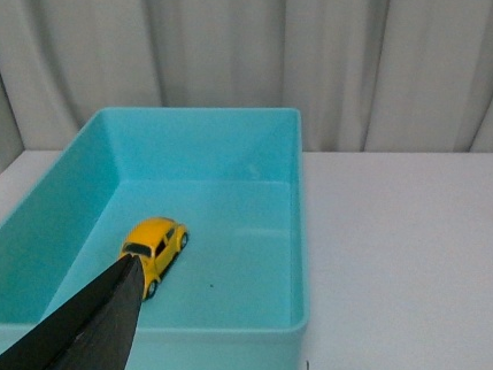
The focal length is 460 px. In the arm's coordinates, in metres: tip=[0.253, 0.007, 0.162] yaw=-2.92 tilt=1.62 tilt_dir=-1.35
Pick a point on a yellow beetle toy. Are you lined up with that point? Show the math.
Yellow beetle toy: at (154, 249)
Where the gripper would land if lowered vertically: below the picture
Error right in the picture ≈ -0.114 m
Error up in the picture ≈ 0.242 m
Picture right, in the arm's axes = (cos(yaw), sin(yaw)) = (cos(-2.92), sin(-2.92)) = (-0.976, -0.220)
Picture up, in the arm's axes = (-sin(yaw), cos(yaw)) = (0.220, -0.976)
Move = error right × picture right + error up × picture up = -0.114 × (-0.976, -0.220) + 0.242 × (0.220, -0.976) = (0.165, -0.211) m
Goal = tip + move = (0.253, 0.007) + (0.165, -0.211) = (0.418, -0.204) m
Length of the move = √(0.165² + (-0.211)²) = 0.268 m
Lined up (within 0.02 m)? 0.268 ≥ 0.02, so no
